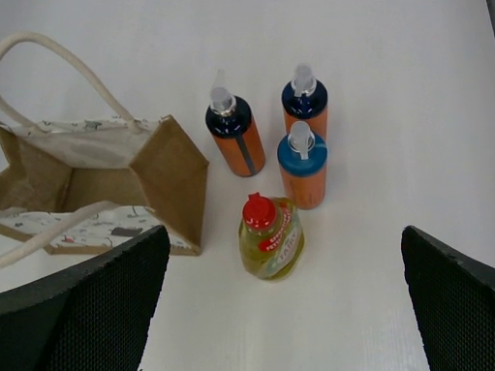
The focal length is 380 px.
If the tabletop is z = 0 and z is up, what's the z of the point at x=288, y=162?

About 140 millimeters.

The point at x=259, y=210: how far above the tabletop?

About 199 millimeters.

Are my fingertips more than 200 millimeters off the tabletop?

Yep.

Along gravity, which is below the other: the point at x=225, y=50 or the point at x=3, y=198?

The point at x=225, y=50.

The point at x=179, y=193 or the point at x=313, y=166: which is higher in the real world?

The point at x=313, y=166.

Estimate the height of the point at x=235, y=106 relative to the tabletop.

About 151 millimeters.

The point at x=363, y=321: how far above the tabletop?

About 0 millimeters.

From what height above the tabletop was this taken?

About 512 millimeters.

